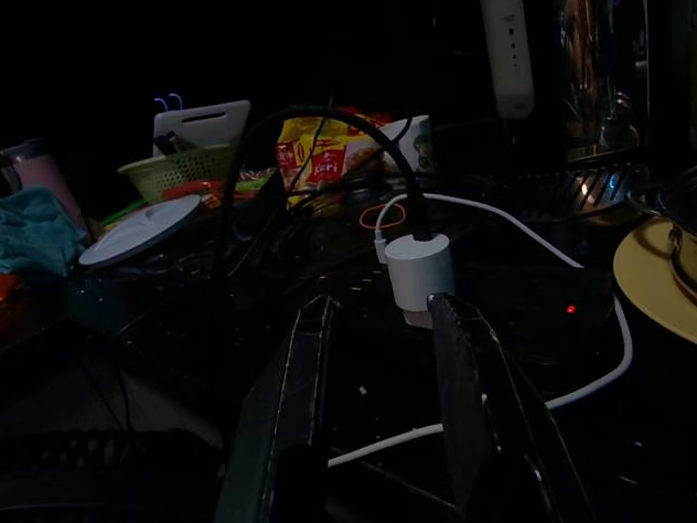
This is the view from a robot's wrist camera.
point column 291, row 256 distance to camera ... 43.9 cm
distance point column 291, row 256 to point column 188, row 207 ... 34.7 cm
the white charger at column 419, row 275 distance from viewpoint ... 21.8 cm
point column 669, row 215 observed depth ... 21.7 cm
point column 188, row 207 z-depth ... 71.2 cm
